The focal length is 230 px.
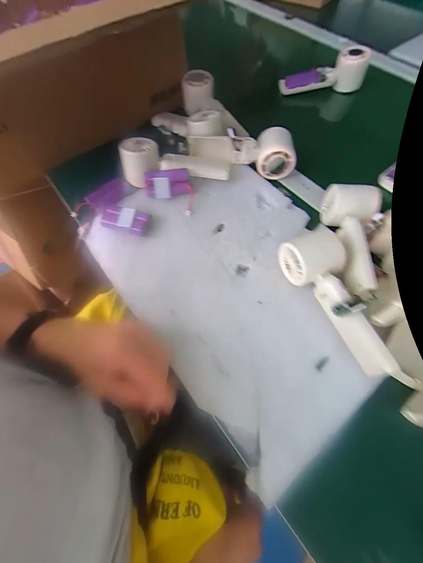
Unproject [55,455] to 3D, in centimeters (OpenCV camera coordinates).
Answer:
(-13.7, 15.4, 20.3)

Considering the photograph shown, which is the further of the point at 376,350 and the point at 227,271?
the point at 227,271

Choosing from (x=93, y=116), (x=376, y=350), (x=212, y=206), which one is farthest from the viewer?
(x=93, y=116)

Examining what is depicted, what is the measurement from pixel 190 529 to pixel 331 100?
0.788m

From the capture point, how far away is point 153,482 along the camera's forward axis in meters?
0.283

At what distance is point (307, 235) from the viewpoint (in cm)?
27.9

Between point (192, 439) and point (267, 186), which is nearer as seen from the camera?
point (192, 439)

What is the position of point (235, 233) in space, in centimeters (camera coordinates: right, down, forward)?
(3.5, -6.9, 33.5)

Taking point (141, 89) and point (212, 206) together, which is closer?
point (212, 206)

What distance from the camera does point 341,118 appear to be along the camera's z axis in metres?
0.547

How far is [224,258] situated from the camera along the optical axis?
32.0 centimetres

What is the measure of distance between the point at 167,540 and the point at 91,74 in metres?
0.598

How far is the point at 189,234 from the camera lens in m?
0.340

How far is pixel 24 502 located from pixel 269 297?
0.279 metres

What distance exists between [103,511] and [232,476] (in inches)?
7.59

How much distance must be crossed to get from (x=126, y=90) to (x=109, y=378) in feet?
1.457

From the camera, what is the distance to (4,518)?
0.152 meters

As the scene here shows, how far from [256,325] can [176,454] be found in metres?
0.196

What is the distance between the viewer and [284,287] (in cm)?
29.4

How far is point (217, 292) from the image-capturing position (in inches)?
11.78

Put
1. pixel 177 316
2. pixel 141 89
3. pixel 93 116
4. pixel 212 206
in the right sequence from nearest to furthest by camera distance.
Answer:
pixel 177 316 → pixel 212 206 → pixel 141 89 → pixel 93 116

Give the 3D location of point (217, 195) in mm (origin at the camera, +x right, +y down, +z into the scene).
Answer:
(10, -133, 360)

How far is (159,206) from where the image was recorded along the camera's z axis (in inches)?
14.01
